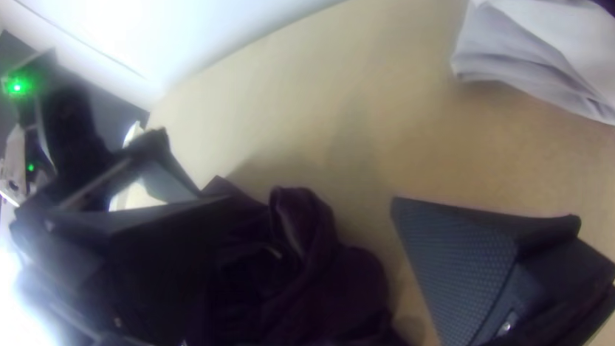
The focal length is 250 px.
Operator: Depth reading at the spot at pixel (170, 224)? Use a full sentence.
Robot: The spot at pixel (170, 224) sits 2.5 inches from the camera.
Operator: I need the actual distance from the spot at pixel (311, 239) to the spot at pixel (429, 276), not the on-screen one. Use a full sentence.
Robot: The estimated distance from the spot at pixel (429, 276) to the spot at pixel (311, 239) is 3.3 inches.
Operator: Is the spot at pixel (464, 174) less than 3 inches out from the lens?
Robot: No.
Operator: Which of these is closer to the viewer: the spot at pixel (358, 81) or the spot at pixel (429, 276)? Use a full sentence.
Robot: When the spot at pixel (358, 81) and the spot at pixel (429, 276) are compared by distance to the camera, the closer is the spot at pixel (429, 276).
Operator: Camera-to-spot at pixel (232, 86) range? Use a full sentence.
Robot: The spot at pixel (232, 86) lies at roughly 16.0 inches from the camera.
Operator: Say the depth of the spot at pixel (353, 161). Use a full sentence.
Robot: The spot at pixel (353, 161) has a depth from the camera of 8.9 inches.
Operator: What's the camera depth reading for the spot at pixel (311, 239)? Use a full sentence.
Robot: The camera is separated from the spot at pixel (311, 239) by 5.9 inches.
